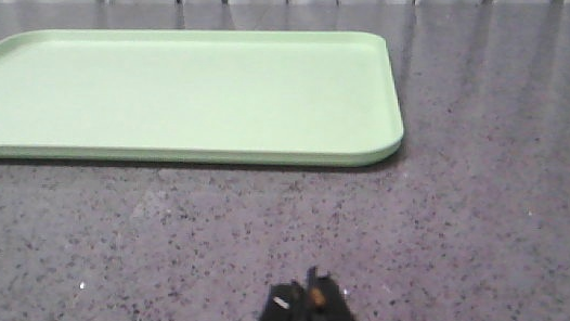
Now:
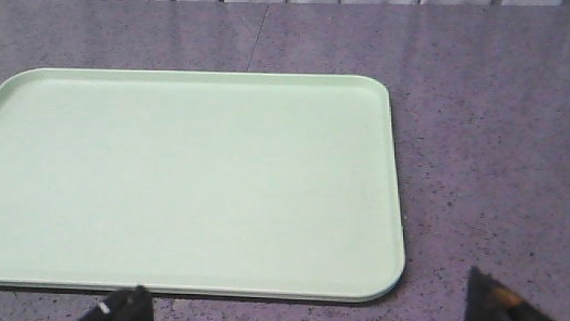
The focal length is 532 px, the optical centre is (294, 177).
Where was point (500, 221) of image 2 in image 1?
[502, 120]
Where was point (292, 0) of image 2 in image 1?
[292, 2]
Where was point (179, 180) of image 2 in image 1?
[173, 94]
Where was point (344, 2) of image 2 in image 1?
[342, 3]
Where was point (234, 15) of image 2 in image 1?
[237, 13]
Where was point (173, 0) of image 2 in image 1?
[180, 3]
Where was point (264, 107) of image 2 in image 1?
[263, 55]
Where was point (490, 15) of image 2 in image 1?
[482, 9]
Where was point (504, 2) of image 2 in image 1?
[495, 1]
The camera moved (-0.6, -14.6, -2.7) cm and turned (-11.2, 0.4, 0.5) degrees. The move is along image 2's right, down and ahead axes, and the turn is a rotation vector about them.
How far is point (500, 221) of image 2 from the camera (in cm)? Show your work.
Match in image 1: (502, 120)
Lens distortion: small
With the camera's turn undone = (502, 120) rotated by (11.2, -0.4, -0.5) degrees = (505, 10)
Parallax in y = 10 − 221 = -211 px
Pixels from centre = 10 − 177 = -167 px
Depth = (focal length × move down − pixels from centre × move ahead) ÷ parallax = (532 × (-14.6) − (-167) × (-2.7)) ÷ (-211) = (-7767.2 − 450.9) ÷ (-211) = -8218.1 ÷ (-211) = 38.9 cm
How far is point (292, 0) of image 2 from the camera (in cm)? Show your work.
Match in image 1: (292, 2)
Lens distortion: small
With the camera's turn undone = (292, 2) rotated by (11.2, -0.4, -0.5) degrees = (286, -123)
Parallax in y = -123 − 0 = -123 px
Pixels from centre = -123 − 177 = -300 px
Depth = (focal length × move down − pixels from centre × move ahead) ÷ parallax = (532 × (-14.6) − (-300) × (-2.7)) ÷ (-123) = (-7767.2 − 810) ÷ (-123) = -8577.2 ÷ (-123) = 69.7 cm
